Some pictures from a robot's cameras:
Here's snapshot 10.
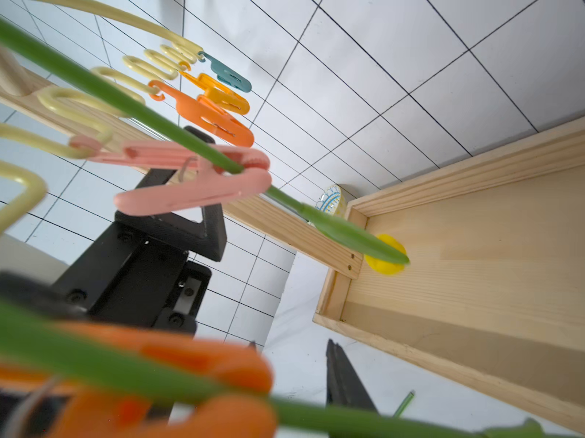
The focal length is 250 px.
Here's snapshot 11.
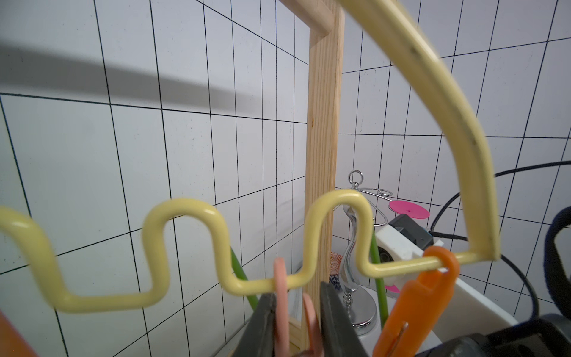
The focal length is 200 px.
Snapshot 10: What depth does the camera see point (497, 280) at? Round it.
10 inches
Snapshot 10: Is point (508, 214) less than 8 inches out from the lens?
Nope
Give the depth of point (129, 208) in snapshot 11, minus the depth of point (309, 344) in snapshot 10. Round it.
-9 inches
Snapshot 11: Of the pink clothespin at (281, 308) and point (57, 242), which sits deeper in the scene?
Point (57, 242)
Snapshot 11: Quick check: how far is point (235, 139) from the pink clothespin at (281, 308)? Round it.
14 inches
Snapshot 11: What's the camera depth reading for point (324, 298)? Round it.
3 inches
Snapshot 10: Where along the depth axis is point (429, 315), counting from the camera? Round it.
12 inches
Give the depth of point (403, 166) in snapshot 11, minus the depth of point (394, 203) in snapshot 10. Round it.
5 inches
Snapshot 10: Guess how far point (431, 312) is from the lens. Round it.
12 inches
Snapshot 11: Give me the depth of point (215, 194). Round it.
15 inches
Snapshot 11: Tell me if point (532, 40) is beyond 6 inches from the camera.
Yep
